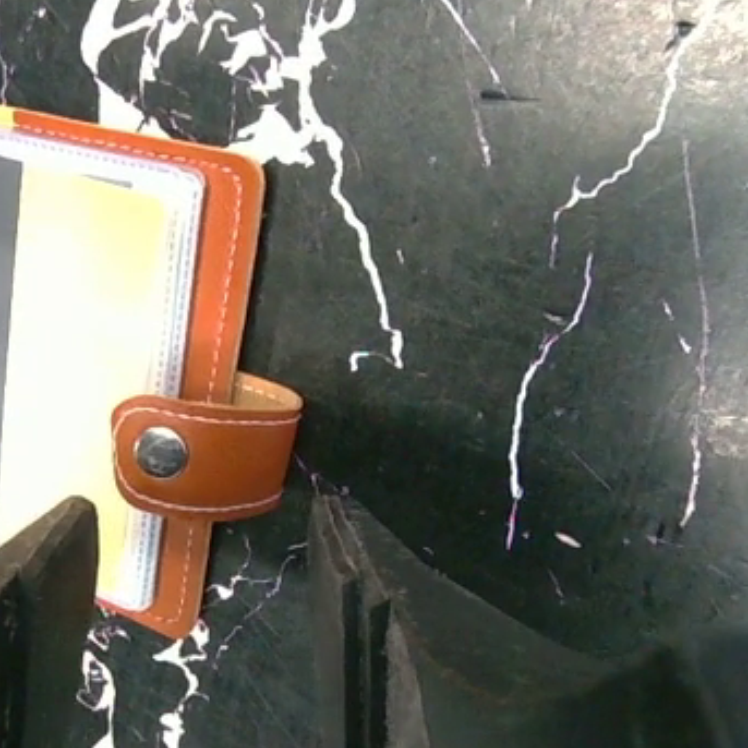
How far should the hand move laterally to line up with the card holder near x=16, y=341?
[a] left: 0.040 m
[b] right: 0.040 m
a
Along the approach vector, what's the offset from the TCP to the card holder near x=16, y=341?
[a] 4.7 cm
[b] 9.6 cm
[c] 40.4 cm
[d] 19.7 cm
a
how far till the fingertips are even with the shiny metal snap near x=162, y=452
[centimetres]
1.4 cm
